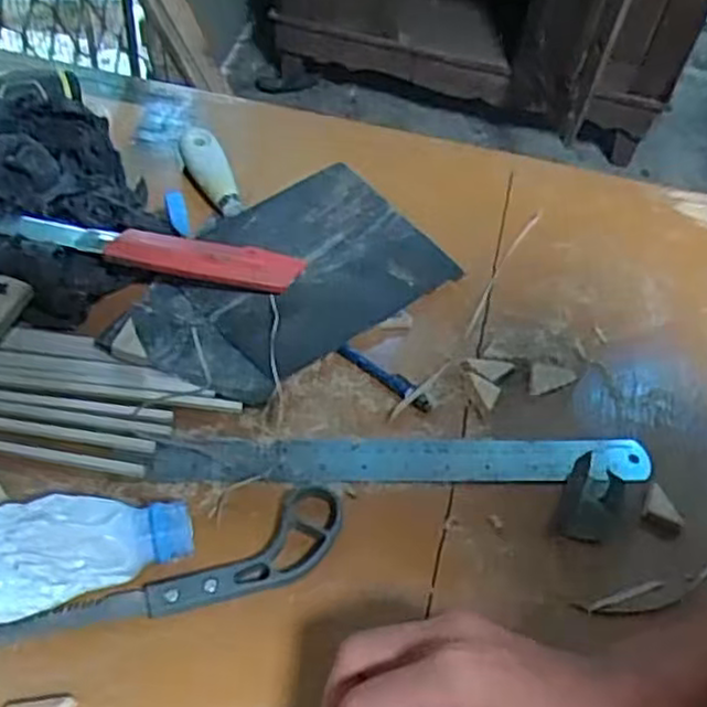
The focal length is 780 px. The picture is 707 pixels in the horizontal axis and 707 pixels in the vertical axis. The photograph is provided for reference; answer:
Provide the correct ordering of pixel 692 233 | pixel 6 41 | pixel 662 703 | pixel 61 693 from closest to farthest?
pixel 662 703 < pixel 61 693 < pixel 692 233 < pixel 6 41

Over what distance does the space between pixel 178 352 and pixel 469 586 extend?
229mm

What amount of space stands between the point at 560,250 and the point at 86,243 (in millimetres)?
353

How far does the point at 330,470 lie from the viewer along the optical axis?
0.47 m

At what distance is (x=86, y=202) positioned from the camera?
0.53m

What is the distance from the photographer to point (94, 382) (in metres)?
0.48

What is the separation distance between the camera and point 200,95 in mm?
683

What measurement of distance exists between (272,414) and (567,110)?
1.53 m

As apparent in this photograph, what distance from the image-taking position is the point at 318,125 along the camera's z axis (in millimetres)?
683

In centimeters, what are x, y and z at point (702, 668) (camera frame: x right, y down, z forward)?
(13.7, 12.5, 31.1)

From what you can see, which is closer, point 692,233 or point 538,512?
point 538,512

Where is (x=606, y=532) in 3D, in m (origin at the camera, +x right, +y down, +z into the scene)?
(0.147, 0.104, 0.458)

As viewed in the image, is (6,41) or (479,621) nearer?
(479,621)

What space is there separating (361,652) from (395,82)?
186.9cm

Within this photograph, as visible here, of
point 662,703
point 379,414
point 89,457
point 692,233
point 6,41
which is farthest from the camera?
point 6,41

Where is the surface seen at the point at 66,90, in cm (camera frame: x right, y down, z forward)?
(-23.0, -21.0, 62.4)

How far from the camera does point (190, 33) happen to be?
80.2 cm

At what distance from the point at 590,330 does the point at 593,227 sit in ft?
0.38

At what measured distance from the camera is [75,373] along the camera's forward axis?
48.4cm

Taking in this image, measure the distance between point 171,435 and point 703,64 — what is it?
2381 mm

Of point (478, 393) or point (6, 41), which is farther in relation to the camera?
point (6, 41)

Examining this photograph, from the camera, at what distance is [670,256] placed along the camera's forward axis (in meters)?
0.62

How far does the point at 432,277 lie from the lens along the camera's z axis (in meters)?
0.56
